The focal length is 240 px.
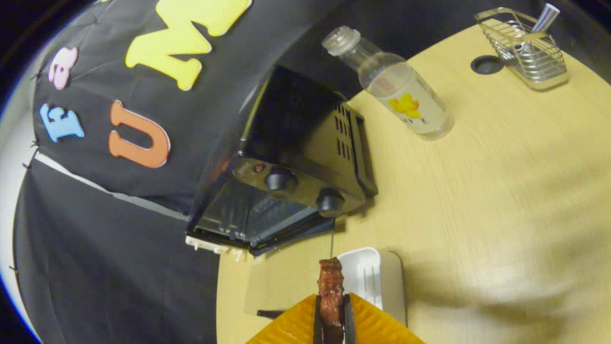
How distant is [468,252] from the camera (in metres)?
0.178

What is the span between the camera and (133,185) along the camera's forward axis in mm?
941

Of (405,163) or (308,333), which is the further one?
(405,163)

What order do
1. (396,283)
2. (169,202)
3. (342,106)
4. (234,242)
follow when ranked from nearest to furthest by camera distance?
(396,283), (342,106), (234,242), (169,202)

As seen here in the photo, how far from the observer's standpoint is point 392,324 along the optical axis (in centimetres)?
8.3

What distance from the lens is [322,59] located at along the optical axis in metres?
0.476

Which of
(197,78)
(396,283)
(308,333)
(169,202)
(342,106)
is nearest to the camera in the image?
(308,333)

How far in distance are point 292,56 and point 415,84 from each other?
14.24 inches

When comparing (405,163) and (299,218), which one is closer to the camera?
(405,163)

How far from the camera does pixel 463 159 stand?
0.232 metres

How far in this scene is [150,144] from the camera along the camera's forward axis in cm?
72.2

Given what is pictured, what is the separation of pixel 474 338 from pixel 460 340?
16mm

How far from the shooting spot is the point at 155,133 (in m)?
0.682

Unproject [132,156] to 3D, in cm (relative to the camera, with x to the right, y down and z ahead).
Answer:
(-72.9, -10.9, 77.1)

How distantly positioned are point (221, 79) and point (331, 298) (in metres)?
0.609

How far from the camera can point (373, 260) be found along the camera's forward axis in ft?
0.785

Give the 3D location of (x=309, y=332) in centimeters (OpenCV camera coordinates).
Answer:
(0.0, 8.4, 8.4)

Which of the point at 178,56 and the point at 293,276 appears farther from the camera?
the point at 178,56

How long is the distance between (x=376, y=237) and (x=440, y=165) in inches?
5.46

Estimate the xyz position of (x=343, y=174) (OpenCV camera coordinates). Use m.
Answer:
(0.044, 0.003, 0.265)

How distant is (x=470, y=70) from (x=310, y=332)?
0.419 m

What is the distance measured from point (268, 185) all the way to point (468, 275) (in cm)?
22.9

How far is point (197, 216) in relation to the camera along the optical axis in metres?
0.373
